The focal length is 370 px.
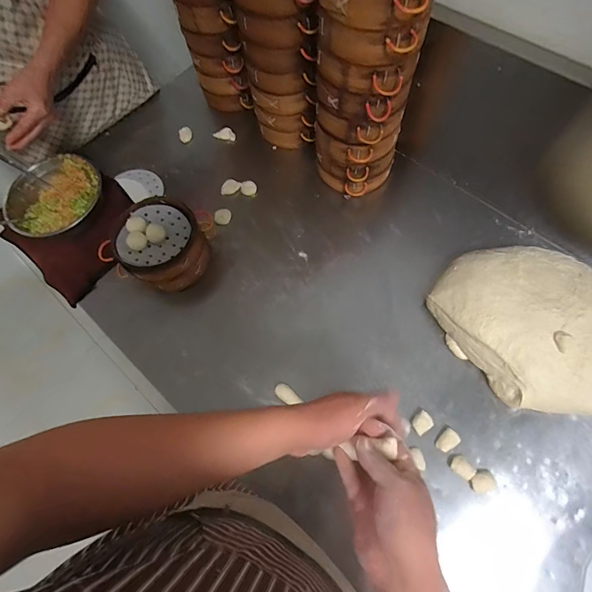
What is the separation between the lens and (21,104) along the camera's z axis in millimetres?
689

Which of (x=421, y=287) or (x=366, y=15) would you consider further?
(x=421, y=287)

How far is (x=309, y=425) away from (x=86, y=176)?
849 millimetres

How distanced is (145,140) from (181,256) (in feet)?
1.813

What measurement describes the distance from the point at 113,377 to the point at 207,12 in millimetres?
1397

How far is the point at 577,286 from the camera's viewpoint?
64.3 centimetres

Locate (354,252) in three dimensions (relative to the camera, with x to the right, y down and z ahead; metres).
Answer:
(0.124, -0.092, 0.799)

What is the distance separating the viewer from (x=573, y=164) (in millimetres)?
833

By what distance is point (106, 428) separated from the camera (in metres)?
0.334

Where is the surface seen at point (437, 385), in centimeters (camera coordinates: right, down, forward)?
(25.8, 16.4, 68.3)

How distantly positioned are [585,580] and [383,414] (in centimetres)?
45.0

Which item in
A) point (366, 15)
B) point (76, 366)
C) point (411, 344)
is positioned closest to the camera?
point (366, 15)

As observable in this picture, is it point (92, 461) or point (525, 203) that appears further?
point (525, 203)

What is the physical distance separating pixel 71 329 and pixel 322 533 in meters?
1.359

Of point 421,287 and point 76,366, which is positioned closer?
point 421,287

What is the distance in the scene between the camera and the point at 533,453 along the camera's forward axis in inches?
24.80

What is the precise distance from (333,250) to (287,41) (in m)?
0.398

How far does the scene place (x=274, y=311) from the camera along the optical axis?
77.2 centimetres

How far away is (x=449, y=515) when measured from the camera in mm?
597

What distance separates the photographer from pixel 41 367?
1.558 metres

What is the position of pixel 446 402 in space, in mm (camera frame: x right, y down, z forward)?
(269, 192, 670)

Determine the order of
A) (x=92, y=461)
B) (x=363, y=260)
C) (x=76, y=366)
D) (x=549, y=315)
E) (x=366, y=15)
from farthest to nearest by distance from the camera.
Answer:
1. (x=76, y=366)
2. (x=363, y=260)
3. (x=549, y=315)
4. (x=366, y=15)
5. (x=92, y=461)

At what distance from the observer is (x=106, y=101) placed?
93.0cm
